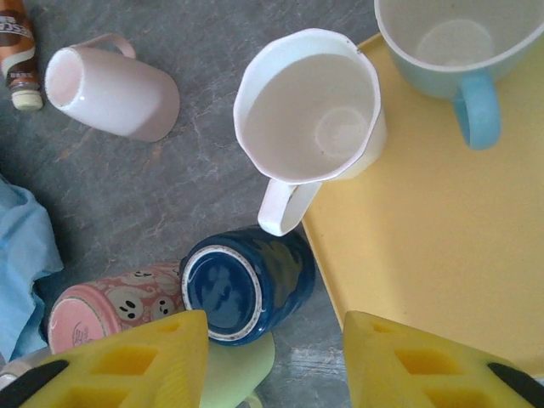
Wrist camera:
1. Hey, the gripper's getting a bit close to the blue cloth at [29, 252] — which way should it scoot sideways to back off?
Right
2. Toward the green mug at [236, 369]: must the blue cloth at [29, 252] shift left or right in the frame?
Right
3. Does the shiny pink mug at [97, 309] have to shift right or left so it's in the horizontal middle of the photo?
Right
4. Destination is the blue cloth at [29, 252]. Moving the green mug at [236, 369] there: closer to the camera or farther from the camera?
Farther
